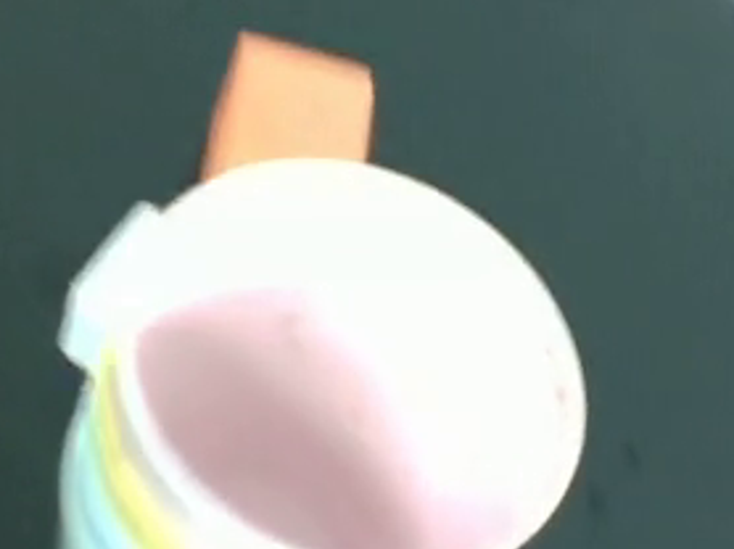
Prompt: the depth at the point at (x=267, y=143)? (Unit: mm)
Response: 402 mm.

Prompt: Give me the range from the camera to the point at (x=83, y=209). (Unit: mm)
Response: 411 mm.

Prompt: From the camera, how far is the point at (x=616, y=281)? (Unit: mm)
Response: 464 mm.

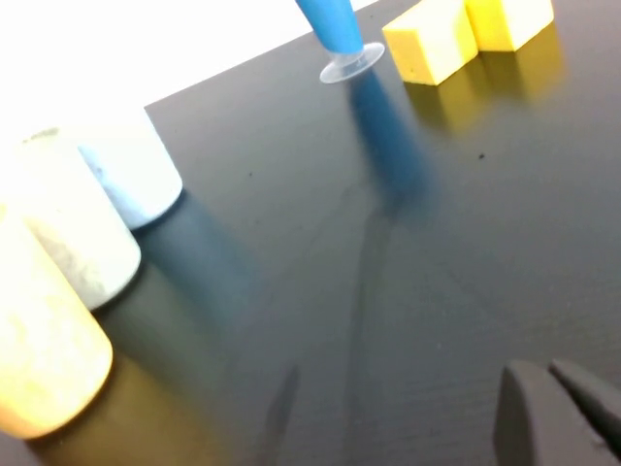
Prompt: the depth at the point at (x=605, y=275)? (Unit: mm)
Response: 180 mm.

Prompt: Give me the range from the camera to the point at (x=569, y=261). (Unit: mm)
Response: 190 mm.

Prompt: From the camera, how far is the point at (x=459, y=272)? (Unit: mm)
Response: 208 mm.

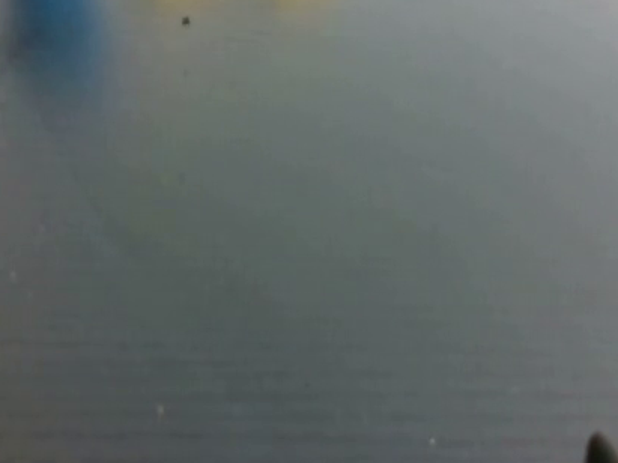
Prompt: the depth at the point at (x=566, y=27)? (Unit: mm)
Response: 254 mm.

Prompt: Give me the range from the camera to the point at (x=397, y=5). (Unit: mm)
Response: 254 mm.

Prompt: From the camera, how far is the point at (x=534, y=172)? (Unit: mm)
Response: 201 mm.

